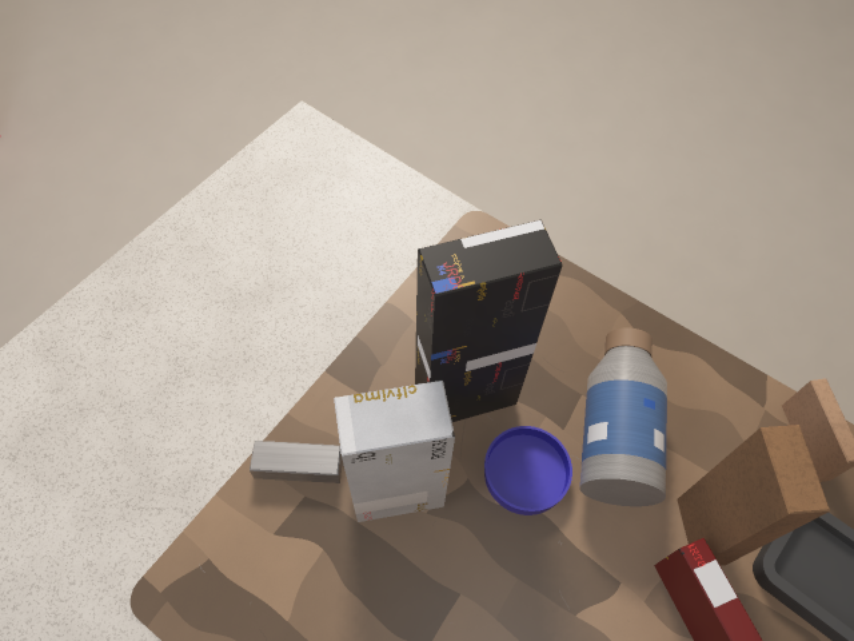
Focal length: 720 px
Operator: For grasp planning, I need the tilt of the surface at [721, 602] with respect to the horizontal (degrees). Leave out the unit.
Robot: 1
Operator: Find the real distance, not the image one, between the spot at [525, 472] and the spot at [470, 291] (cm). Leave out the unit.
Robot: 17.0
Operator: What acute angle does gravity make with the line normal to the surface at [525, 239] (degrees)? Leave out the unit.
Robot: 0
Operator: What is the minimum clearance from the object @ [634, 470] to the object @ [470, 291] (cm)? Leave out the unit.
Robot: 4.2
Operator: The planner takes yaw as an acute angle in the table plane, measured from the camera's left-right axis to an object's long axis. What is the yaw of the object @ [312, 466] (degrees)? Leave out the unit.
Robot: 3
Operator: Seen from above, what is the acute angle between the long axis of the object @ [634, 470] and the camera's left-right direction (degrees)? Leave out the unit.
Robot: 80
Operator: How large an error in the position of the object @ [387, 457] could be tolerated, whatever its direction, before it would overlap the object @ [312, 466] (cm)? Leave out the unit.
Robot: 0.7
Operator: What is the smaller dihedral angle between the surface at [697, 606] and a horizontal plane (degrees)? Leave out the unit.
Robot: 90
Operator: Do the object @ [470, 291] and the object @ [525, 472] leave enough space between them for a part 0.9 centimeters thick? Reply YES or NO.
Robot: YES
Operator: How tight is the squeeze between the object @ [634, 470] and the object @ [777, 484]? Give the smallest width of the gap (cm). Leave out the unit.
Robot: 1.5
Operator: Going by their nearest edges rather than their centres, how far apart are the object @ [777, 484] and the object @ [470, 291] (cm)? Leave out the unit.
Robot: 11.6
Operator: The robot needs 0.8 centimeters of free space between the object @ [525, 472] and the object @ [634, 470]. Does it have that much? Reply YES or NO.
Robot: NO
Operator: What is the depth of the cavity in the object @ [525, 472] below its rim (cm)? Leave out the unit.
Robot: 1.0
